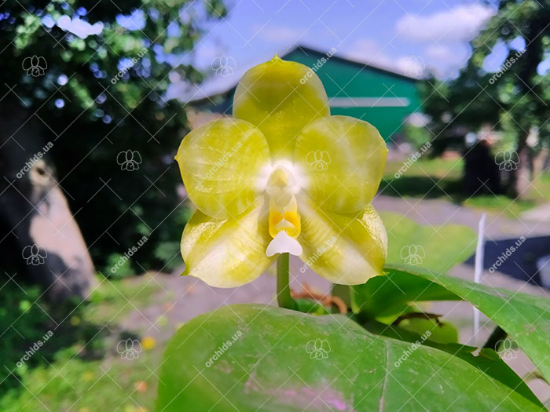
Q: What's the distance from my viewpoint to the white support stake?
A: 18.0 cm
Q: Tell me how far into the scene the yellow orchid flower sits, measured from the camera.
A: 16.4 cm
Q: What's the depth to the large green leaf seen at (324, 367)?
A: 12.9 cm
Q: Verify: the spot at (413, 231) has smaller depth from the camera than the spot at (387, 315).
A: no
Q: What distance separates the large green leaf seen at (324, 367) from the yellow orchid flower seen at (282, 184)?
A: 6.2 cm
